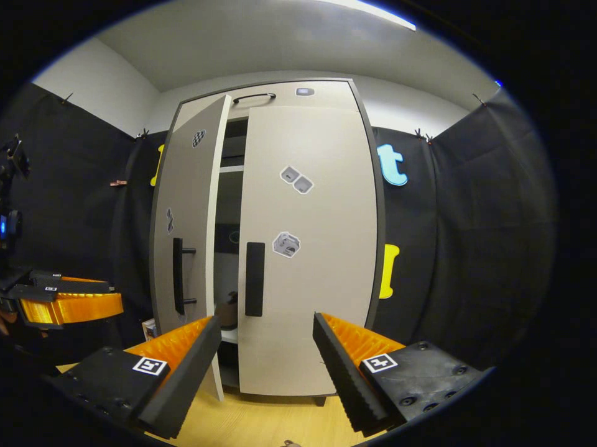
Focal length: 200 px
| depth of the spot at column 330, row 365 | 9 centimeters |
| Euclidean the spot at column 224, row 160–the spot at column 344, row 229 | 62 centimeters |
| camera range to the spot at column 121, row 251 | 83 centimeters |
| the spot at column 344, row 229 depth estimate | 31 centimeters |
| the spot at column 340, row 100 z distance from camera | 41 centimeters |
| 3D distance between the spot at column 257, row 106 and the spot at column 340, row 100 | 22 centimeters |
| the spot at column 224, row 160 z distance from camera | 72 centimeters |
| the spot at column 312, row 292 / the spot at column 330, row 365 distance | 21 centimeters |
